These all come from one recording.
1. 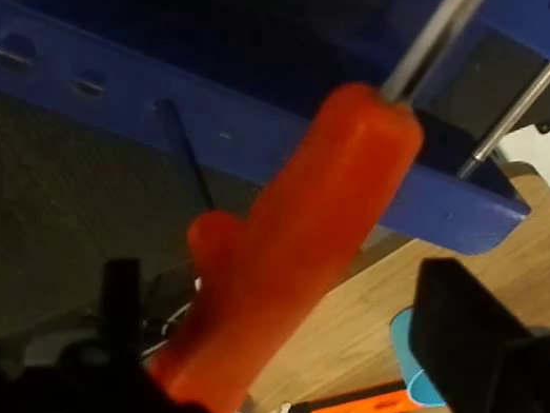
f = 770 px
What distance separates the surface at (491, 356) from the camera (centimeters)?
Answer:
13.8 cm.
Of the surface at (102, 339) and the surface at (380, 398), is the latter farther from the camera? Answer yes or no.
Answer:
Yes.
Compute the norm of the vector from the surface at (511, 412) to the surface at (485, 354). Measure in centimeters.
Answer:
1.3 cm.
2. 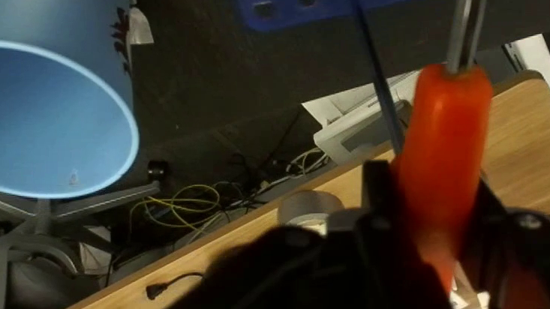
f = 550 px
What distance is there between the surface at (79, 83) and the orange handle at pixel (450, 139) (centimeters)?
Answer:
23.1 cm.
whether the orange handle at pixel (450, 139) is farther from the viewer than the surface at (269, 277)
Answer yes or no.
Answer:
Yes.
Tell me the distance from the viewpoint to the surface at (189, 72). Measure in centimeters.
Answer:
39.7 cm.
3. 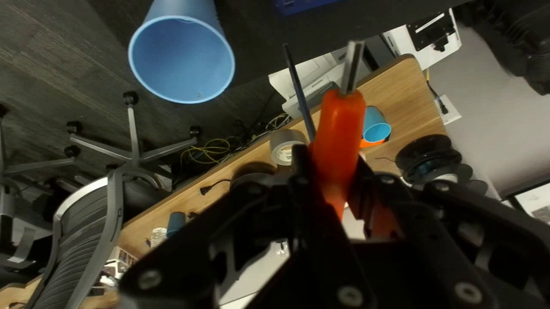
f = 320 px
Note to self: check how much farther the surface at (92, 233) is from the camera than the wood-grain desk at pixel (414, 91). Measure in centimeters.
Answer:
44.2 cm.
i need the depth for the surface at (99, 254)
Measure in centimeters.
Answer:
119.7 cm.
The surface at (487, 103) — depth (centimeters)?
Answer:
130.6 cm.
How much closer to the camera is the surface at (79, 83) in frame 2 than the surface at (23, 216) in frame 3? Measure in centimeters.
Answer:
115.4 cm.
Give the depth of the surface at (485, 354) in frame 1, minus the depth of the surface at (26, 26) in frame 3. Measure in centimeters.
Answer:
-103.0 cm.
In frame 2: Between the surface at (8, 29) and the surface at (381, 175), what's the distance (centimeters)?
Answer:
15.6 cm.
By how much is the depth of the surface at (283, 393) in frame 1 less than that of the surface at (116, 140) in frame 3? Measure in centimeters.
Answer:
82.2 cm.
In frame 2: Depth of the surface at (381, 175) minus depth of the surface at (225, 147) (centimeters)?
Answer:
-149.4 cm.
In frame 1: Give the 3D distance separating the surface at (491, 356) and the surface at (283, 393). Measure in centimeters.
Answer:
71.0 cm.
